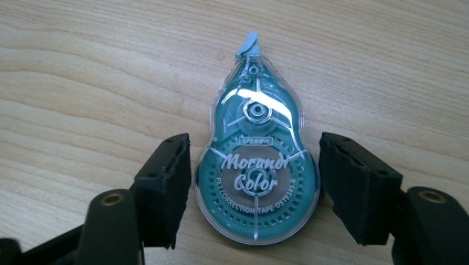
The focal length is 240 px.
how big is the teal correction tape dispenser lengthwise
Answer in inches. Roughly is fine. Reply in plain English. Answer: Looks like 3 inches.
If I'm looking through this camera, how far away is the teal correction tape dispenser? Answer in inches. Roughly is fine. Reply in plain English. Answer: About 4 inches from the camera.
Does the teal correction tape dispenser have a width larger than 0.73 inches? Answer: yes
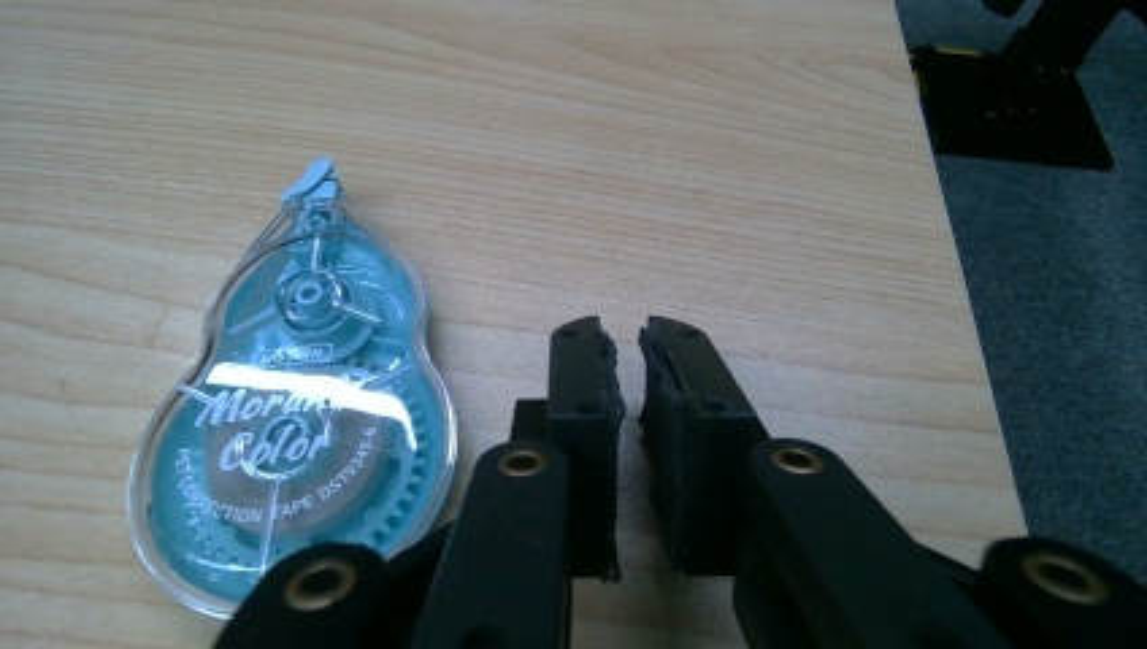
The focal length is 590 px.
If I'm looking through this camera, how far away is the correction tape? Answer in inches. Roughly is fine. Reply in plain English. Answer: About 4 inches from the camera.
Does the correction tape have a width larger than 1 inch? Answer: yes
